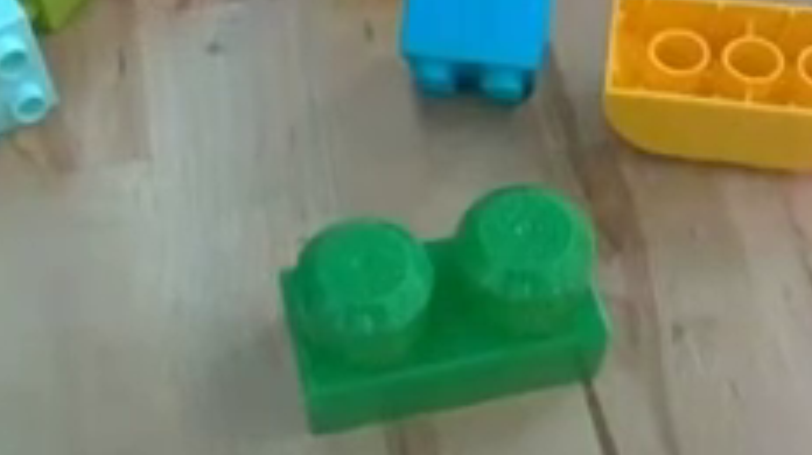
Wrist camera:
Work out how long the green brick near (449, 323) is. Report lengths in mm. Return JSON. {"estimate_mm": 58}
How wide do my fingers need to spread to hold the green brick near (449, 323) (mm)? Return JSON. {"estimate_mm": 35}
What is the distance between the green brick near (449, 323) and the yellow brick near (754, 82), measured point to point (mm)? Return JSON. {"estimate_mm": 93}
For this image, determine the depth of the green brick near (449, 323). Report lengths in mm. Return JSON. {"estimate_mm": 226}
